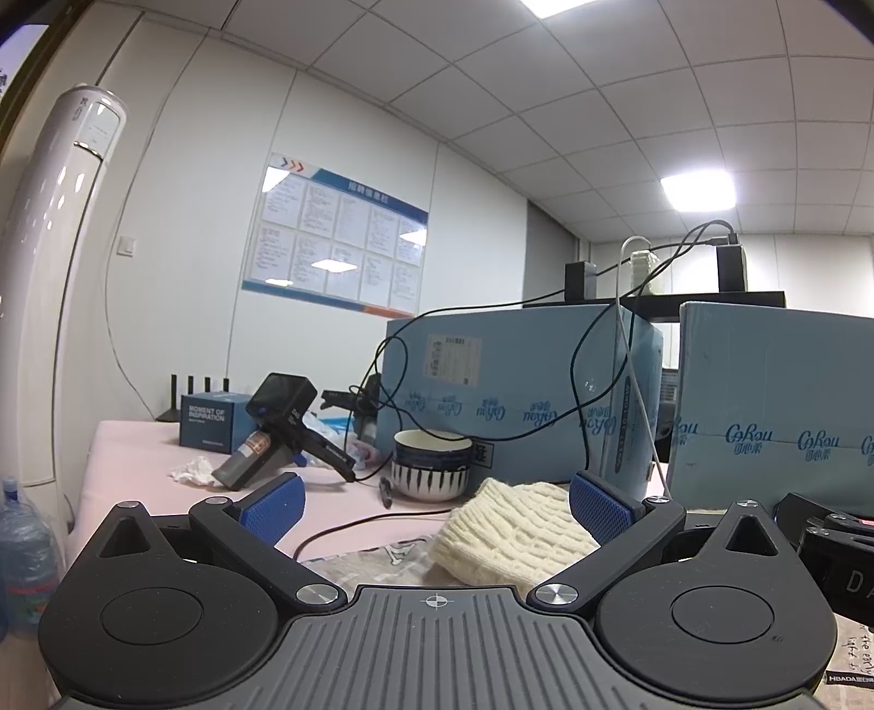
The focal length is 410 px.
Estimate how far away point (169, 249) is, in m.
1.566
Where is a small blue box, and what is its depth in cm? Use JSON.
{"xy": [208, 421], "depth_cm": 61.5}
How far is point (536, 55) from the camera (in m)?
1.634
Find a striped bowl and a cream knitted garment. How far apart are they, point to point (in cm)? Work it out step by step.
Striped bowl: pixel (432, 465), depth ≈ 51.7 cm
Cream knitted garment: pixel (514, 530), depth ≈ 29.9 cm
Offset across the image ≈ 6.8 cm
Depth offset = 51.7 − 29.9 = 21.8 cm
Straight-line distance = √(offset across the image² + depth offset²) = √(6.8² + 21.8²) = 22.8 cm
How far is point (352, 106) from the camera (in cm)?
216.7
